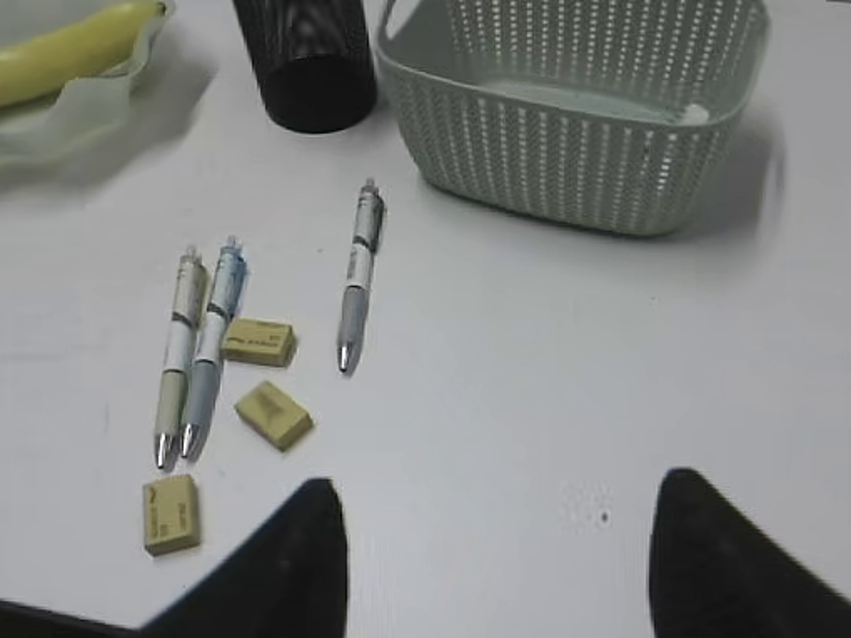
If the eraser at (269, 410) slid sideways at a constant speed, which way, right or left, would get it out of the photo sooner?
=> left
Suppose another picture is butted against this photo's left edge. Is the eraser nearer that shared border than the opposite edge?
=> yes
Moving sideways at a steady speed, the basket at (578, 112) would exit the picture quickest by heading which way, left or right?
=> right
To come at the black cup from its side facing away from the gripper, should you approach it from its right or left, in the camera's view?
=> left
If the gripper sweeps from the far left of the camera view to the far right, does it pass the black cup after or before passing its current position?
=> before
